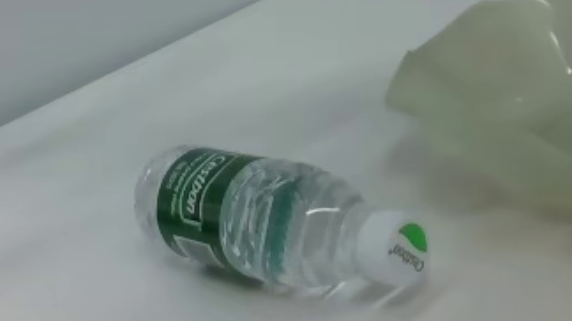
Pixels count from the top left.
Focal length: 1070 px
Q1. I'm wondering whether the bottle at [272, 221] is less wide than 3 cm.
A1. no

Q2. Range to the bottle at [272, 221]?
A2. about 50.4 cm

